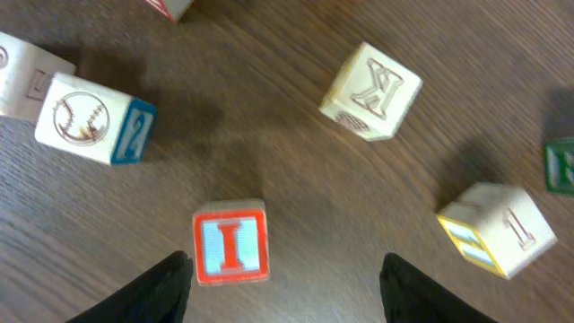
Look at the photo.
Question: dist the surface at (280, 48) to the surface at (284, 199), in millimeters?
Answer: around 80 mm

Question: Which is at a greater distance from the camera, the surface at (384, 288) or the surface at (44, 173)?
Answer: the surface at (44, 173)

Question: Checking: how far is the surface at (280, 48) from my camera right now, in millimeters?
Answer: around 154 mm

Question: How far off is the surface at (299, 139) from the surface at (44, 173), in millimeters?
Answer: around 128 mm

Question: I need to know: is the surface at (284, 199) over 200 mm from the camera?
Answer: no

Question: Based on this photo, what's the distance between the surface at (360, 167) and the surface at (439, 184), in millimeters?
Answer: around 47 mm

